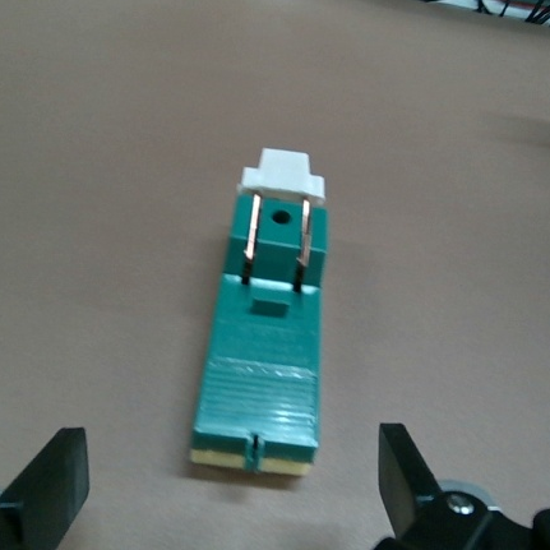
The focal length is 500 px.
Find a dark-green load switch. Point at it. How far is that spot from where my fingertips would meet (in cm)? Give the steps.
Where the fingertips would meet: pixel (235, 436), depth ≈ 16.4 cm
Dark-green load switch: pixel (258, 406), depth ≈ 16.9 cm
Forward = object depth − fingertip depth = 16.9 − 16.4 = 0.5 cm
Right of the fingertips ≈ 0.7 cm
Down from the fingertips ≈ -0.8 cm
Distance = √(forward² + right² + down²) = √(0.5² + 0.7² + (-0.8)²) = 1.2 cm
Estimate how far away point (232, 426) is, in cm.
16.4
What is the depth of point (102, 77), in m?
0.34
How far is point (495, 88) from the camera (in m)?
0.42
